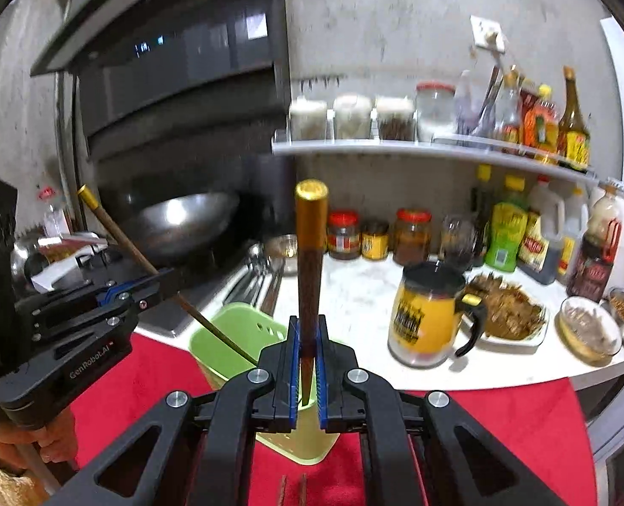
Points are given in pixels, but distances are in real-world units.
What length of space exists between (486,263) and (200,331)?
66.6 cm

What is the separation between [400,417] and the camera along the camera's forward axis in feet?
0.184

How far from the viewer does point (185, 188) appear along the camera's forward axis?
748 millimetres

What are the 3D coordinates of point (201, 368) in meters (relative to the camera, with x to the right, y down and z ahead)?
(-0.104, 0.110, 0.216)

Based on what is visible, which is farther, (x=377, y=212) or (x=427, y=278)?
(x=377, y=212)

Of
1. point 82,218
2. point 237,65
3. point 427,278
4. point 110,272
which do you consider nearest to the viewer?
point 427,278

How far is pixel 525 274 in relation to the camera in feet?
1.699

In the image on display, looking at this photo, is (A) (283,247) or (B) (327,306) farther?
(A) (283,247)

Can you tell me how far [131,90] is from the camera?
577mm

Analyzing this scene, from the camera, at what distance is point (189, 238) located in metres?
0.480

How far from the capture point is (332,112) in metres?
0.513

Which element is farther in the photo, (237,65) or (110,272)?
(110,272)

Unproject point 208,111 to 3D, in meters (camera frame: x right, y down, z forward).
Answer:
(-0.280, -0.390, 0.601)

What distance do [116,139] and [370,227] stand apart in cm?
93.9

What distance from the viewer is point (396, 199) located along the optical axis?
2.045ft

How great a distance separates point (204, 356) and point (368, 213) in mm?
537

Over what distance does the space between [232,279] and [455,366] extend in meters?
0.496

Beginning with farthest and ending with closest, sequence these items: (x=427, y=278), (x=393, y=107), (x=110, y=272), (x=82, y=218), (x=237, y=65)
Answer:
(x=82, y=218) > (x=110, y=272) > (x=237, y=65) > (x=393, y=107) > (x=427, y=278)

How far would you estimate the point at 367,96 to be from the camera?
1.749ft

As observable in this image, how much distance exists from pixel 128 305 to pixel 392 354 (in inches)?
14.11

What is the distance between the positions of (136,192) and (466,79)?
3.649 feet

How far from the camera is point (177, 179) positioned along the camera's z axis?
741mm

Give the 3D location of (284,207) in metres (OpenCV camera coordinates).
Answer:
(-0.075, -0.124, 0.703)
